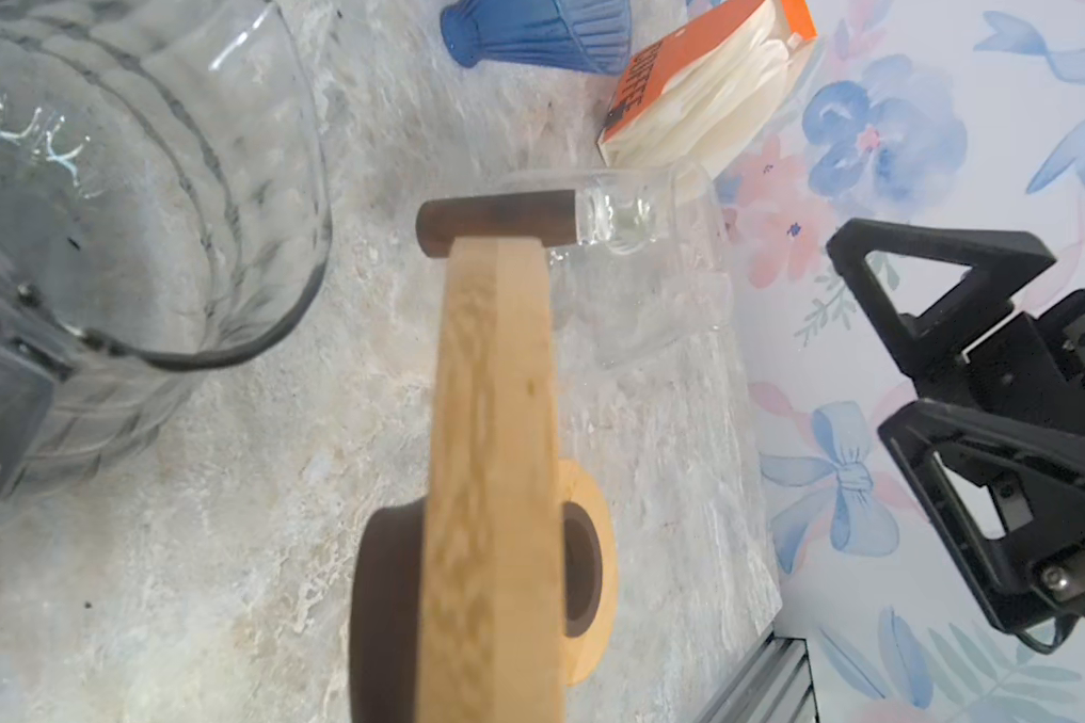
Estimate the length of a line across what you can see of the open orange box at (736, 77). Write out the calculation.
Actual size ≈ 17.9 cm
Edges: (604, 161), (816, 28)
Size in pixels = √((816 − 604)² + (161 − 28)²) = 250 px
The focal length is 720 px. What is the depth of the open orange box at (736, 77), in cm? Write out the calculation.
Distance from the camera = focal length × actual size / size in pixels = 720 × 17.9 / 250 = 51.6 cm
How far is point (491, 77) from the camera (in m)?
0.407
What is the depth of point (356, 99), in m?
0.314
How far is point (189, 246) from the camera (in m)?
0.237
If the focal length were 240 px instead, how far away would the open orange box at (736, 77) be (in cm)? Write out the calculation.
Distance from the camera = focal length × actual size / size in pixels = 240 × 17.9 / 250 = 17.2 cm
